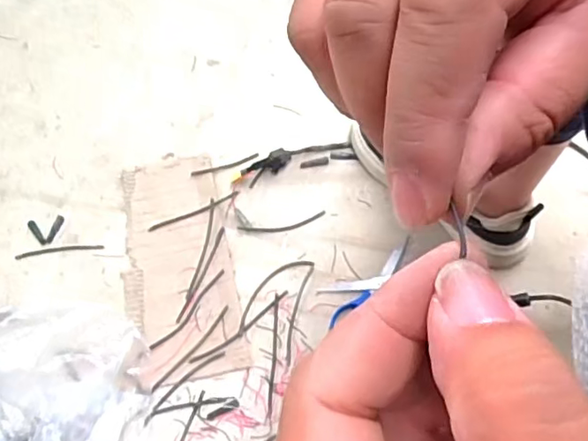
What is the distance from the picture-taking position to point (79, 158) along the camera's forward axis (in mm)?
807

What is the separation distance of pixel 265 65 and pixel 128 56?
0.672ft

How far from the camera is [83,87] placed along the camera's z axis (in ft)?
2.791

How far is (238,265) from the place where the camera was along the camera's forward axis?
0.730 metres

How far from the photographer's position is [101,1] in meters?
0.920

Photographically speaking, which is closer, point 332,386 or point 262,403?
point 332,386

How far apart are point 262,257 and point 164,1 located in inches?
18.05

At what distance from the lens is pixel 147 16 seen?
891mm

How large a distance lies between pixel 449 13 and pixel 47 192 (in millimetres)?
771

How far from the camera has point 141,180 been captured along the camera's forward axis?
0.783m

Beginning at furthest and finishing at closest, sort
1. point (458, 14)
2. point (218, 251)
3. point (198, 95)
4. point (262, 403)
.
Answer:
1. point (198, 95)
2. point (218, 251)
3. point (262, 403)
4. point (458, 14)

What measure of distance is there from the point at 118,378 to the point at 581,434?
0.641 m

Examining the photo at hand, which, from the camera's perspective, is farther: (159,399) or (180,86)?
(180,86)

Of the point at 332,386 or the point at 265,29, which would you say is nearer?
the point at 332,386

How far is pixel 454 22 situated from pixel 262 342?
2.021 feet

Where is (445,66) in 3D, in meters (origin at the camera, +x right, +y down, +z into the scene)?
(0.028, -0.029, 0.108)

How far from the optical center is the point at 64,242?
0.755 meters

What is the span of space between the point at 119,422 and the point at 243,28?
0.594 meters

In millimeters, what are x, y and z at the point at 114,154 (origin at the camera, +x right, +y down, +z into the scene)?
(-250, -92, 804)

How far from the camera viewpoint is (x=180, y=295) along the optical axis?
2.337 feet

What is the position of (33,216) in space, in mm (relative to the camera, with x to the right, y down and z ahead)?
(-348, -5, 772)

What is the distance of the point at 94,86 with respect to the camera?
0.848m

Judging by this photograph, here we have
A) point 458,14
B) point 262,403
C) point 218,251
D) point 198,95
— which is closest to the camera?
point 458,14
